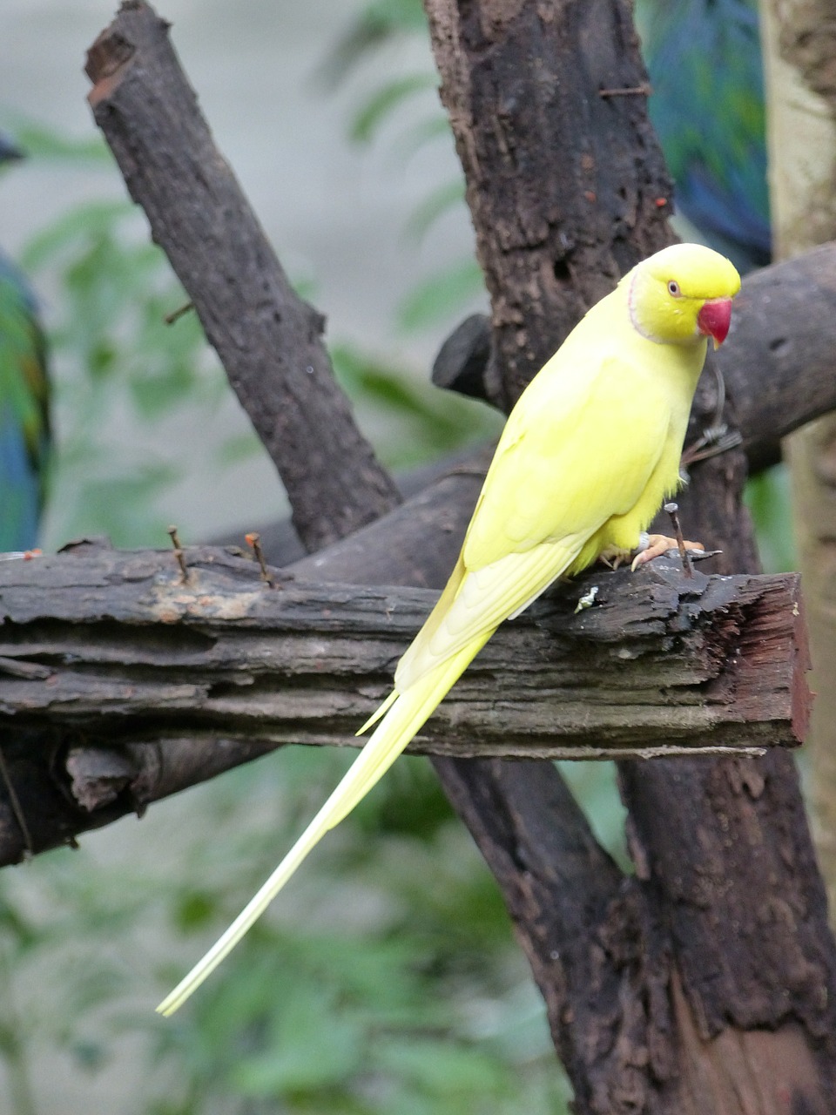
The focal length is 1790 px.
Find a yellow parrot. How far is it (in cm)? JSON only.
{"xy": [548, 506], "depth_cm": 71.4}
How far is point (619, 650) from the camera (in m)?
0.680
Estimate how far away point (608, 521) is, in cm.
73.7
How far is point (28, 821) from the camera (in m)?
0.827
